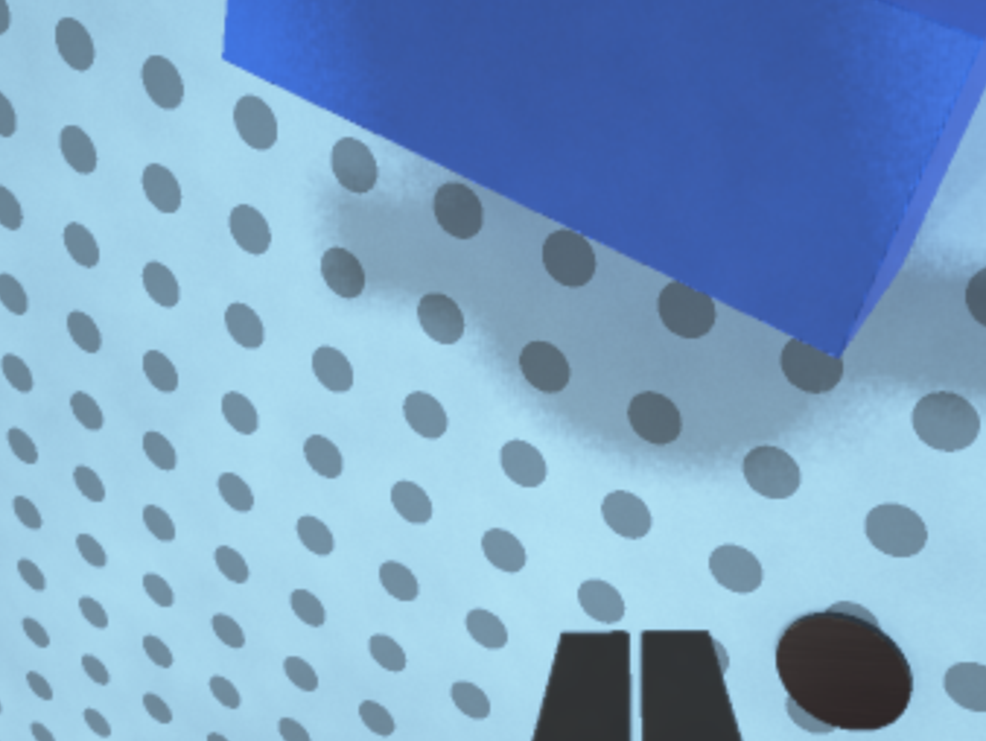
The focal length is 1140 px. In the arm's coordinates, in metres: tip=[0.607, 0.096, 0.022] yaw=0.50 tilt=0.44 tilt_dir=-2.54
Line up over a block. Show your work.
Block: at (605, 30)
Spot straight below the gripper: (881, 328)
Offset right in the picture ≈ -0.028 m
Offset up in the picture ≈ 0.048 m
Picture right, in the arm's axes = (cos(yaw), sin(yaw)) = (cos(0.50), sin(0.50)) = (0.878, 0.479)
Picture up, in the arm's axes = (-sin(yaw), cos(yaw)) = (-0.479, 0.878)
Move = offset right × picture right + offset up × picture up = -0.028 × (0.878, 0.479) + 0.048 × (-0.479, 0.878) = (-0.048, 0.029) m
Target = tip + move = (0.607, 0.096) + (-0.048, 0.029) = (0.559, 0.125) m
Length of the move = √((-0.048)² + 0.029²) = 0.056 m
Lined up before the move (within 0.02 m)? 0.056 ≥ 0.02, so no
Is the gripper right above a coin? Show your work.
Coin: at (844, 672)
Spot straight below the gripper: (881, 328)
Offset right in the picture ≈ 0.000 m
Offset up in the picture ≈ -0.065 m
Picture right, in the arm's axes = (cos(yaw), sin(yaw)) = (cos(0.50), sin(0.50)) = (0.878, 0.479)
Picture up, in the arm's axes = (-sin(yaw), cos(yaw)) = (-0.479, 0.878)
Move = offset right × picture right + offset up × picture up = 0.000 × (0.878, 0.479) + (-0.065) × (-0.479, 0.878) = (0.031, -0.057) m
Target = tip + move = (0.607, 0.096) + (0.031, -0.057) = (0.638, 0.039) m
Length of the move = √(0.031² + (-0.057)²) = 0.065 m
Lined up (within 0.02 m)? 0.065 ≥ 0.02, so no
